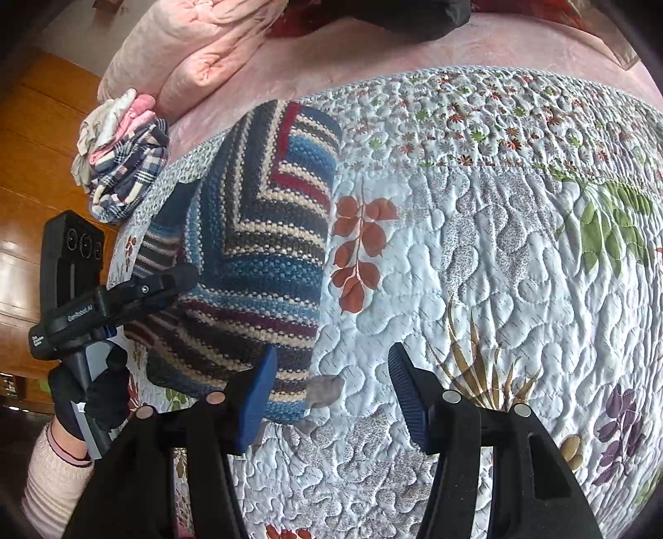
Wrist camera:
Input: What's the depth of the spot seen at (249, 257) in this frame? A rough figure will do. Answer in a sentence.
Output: As far as I can tell, the spot seen at (249, 257) is 16 cm from the camera.
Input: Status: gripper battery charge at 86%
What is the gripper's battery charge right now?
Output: The gripper's battery charge is 86%.
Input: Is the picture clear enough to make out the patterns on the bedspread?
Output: Yes, the scene is bright and clear enough to make out the printed leaves and the quilted stitching.
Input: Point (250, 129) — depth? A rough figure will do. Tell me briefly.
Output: Along the camera's viewing axis, point (250, 129) is 17 cm out.
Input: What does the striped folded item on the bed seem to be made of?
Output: It seems to be made of knitted yarn.
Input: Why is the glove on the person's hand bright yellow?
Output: It isn't yellow; the glove is black.
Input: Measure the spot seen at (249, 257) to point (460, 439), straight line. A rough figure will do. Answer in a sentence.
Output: The direct distance between the spot seen at (249, 257) and point (460, 439) works out to 15 cm.
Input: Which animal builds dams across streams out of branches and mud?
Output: Beavers build dams out of branches and mud.
